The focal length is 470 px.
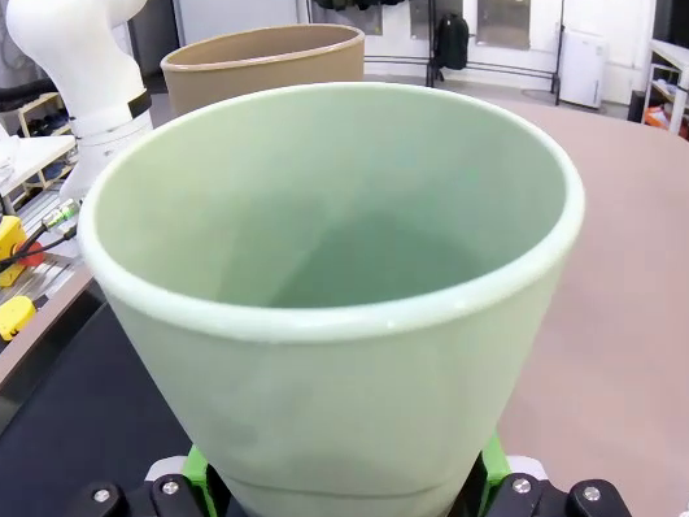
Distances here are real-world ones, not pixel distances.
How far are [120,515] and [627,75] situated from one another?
161.93 inches

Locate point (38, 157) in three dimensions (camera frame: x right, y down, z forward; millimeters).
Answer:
(-622, -215, 803)

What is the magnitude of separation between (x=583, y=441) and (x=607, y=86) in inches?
155.20

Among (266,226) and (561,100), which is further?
(561,100)

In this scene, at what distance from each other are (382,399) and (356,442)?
0.010m

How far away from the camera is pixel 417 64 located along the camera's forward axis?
11.978 feet

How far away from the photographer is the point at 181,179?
0.094m

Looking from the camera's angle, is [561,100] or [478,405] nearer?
[478,405]

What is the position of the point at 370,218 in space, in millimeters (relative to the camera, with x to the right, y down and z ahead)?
(6, -10, 115)

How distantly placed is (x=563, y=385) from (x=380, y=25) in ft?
12.651

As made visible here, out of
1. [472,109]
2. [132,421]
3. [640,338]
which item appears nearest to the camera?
[472,109]

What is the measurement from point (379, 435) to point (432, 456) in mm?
14

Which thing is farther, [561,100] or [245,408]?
[561,100]

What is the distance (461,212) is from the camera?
0.329 ft

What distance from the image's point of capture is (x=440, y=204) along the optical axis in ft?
0.341

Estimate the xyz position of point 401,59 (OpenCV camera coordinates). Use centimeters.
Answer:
(47.5, -166.0, 365.7)

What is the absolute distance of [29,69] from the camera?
2615mm

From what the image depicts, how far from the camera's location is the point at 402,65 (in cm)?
369.6

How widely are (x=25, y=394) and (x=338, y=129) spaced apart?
0.251m

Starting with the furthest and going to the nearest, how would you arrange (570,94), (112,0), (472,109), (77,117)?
(570,94)
(77,117)
(112,0)
(472,109)

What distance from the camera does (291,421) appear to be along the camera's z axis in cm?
6.4

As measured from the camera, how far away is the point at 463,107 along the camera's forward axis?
9.2 cm

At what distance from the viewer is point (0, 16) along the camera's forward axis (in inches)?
86.54
